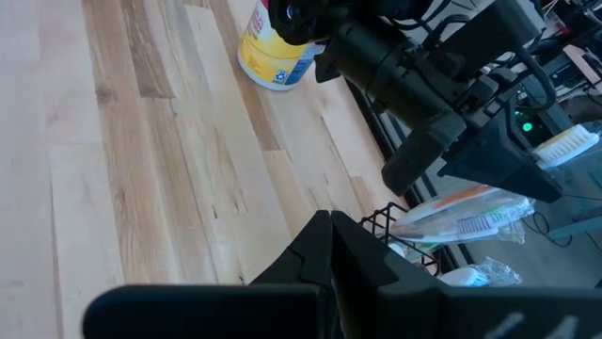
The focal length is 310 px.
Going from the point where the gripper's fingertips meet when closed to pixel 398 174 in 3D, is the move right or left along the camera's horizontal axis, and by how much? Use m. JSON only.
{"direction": "right", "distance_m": 0.050}

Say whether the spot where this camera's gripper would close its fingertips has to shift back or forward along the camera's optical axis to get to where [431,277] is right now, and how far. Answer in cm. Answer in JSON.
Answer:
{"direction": "back", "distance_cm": 4.7}

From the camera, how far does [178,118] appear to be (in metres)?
0.369

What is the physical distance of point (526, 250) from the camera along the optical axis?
2.243m

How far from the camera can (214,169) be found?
36.0 centimetres

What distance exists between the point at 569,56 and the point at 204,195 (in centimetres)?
307.2

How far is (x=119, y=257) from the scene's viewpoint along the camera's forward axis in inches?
10.72

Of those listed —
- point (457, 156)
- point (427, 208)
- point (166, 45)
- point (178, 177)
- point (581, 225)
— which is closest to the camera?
point (457, 156)

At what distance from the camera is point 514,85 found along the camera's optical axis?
23.2 centimetres

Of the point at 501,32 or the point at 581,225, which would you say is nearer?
the point at 501,32

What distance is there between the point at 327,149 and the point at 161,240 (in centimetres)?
26.7

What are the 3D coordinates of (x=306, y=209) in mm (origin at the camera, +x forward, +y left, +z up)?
(396, -6, -50)

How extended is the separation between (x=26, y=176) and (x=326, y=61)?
11.16 inches

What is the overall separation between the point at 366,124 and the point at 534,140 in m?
2.516

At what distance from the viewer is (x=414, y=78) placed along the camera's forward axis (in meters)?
0.229

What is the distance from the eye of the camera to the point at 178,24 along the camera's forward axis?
0.442m

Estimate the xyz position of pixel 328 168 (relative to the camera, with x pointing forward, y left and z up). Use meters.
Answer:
(0.451, -0.040, 0.004)

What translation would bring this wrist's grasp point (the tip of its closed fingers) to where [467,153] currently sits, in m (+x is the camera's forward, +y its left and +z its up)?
(0.112, -0.110, 0.031)

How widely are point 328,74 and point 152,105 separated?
0.214 metres

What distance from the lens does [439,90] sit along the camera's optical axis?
0.219 metres

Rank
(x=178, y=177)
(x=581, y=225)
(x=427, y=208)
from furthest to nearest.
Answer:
(x=581, y=225), (x=178, y=177), (x=427, y=208)

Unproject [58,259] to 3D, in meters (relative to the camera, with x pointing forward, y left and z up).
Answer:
(0.251, 0.201, -0.073)

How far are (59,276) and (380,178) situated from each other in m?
0.416

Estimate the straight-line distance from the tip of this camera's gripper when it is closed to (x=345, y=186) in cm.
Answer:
34.4

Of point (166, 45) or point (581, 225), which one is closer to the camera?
point (166, 45)

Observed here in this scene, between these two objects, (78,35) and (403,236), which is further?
(78,35)

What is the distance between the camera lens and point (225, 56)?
1.498ft
